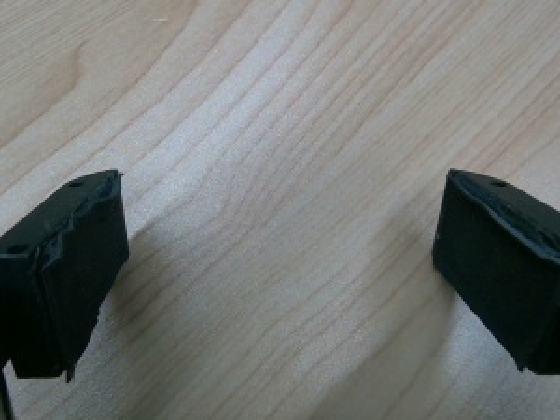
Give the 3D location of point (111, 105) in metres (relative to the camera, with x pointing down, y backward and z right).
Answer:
(-0.031, -0.118, -0.051)

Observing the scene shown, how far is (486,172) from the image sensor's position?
0.383 ft

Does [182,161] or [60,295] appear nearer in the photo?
[60,295]

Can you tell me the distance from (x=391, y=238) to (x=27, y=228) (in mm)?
83

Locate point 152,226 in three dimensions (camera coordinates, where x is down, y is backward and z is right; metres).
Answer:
(0.004, -0.104, -0.033)

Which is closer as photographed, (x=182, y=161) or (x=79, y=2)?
(x=182, y=161)

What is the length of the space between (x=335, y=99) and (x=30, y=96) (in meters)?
0.092

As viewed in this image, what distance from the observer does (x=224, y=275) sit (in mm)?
100

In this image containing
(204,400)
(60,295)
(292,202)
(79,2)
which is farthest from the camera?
(79,2)

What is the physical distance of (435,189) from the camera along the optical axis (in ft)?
0.373

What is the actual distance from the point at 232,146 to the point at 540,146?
0.089 meters

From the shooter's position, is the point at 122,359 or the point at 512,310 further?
the point at 122,359

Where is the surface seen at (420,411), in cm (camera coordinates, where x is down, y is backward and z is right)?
(4.4, -9.1, 3.1)

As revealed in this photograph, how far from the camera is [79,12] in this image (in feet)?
0.432

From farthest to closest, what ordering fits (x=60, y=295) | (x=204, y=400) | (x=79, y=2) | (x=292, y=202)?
1. (x=79, y=2)
2. (x=292, y=202)
3. (x=204, y=400)
4. (x=60, y=295)

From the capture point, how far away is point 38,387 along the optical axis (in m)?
0.086

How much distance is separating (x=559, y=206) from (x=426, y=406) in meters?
0.066

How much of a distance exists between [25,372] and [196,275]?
0.043m

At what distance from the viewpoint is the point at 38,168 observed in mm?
108

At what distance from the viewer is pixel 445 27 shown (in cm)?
13.8

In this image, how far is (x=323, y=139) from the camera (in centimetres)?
11.8

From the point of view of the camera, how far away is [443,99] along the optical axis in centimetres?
12.6
